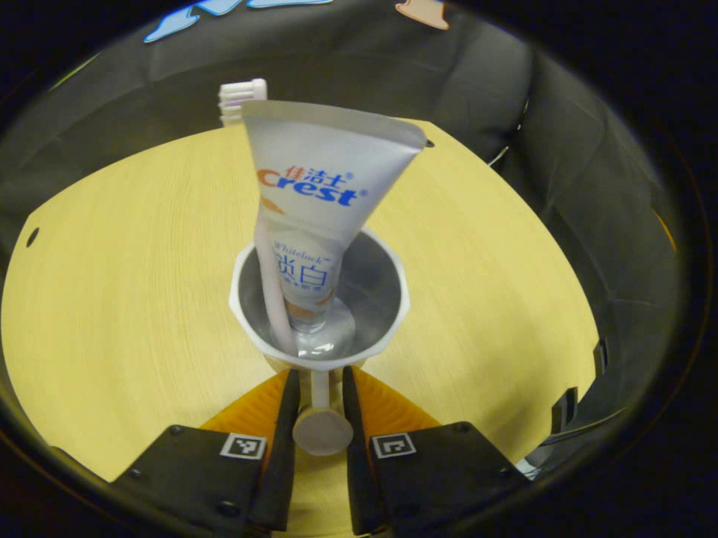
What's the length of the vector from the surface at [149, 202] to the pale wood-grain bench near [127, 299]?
6.8 inches
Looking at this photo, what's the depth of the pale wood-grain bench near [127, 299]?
6.3 inches
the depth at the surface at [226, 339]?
6.8 inches
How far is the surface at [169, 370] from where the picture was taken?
5.6 inches
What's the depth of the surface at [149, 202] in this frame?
9.1 inches
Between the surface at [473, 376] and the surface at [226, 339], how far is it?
9.4 inches
